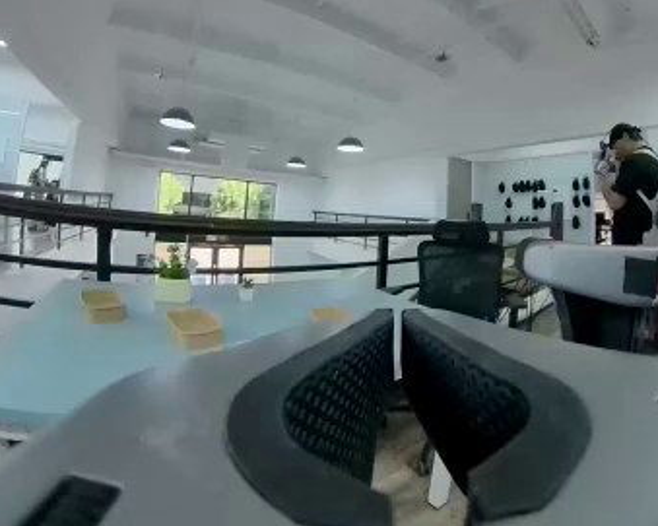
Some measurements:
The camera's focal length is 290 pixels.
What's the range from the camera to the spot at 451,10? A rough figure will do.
Roughly 234 cm from the viewpoint.
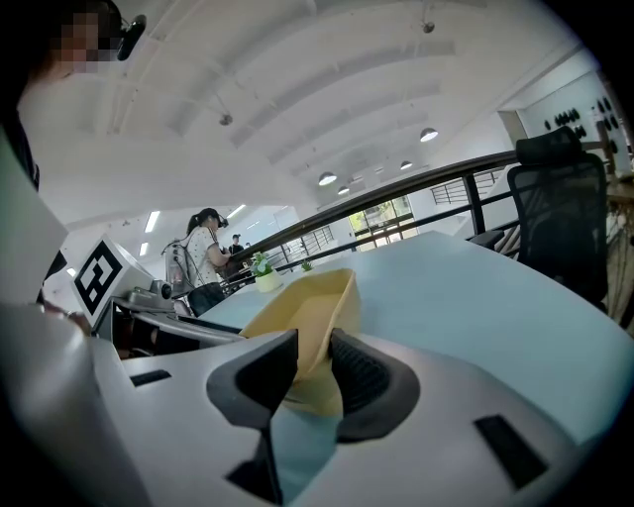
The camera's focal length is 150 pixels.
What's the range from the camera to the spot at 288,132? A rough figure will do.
Roughly 319 cm from the viewpoint.
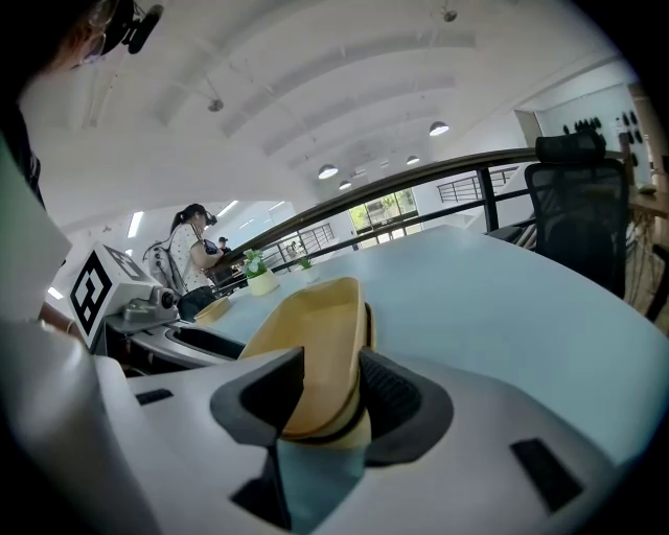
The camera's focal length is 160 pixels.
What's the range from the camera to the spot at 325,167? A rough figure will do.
Roughly 355 cm from the viewpoint.
